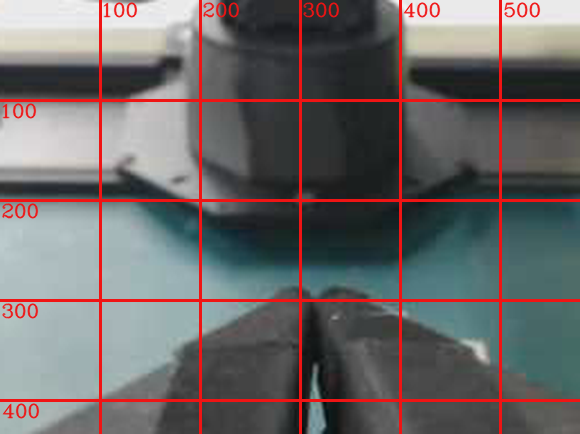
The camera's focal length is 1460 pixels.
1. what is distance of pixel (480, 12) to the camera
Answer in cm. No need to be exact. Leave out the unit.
112
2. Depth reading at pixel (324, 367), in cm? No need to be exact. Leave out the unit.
12
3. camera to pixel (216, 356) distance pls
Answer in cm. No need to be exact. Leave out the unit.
10
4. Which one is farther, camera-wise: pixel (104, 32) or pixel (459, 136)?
pixel (104, 32)
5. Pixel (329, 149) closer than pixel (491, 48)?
Yes.
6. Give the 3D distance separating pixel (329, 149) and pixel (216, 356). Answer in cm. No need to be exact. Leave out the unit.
67
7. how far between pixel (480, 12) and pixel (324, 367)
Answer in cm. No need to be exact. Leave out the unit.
103
